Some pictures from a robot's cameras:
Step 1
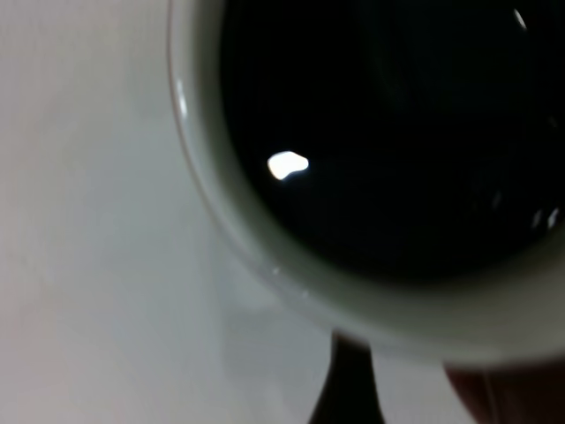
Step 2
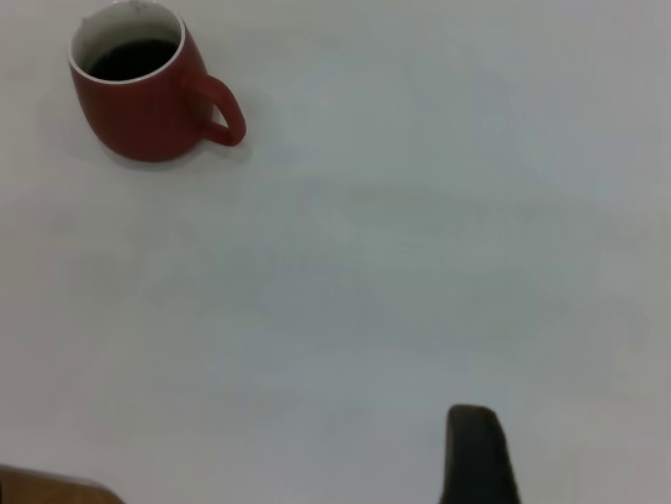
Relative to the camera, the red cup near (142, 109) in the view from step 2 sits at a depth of 20.4 inches.
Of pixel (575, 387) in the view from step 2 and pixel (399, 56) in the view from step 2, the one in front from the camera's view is pixel (575, 387) in the view from step 2.
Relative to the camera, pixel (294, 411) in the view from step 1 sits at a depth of 7.3 inches.
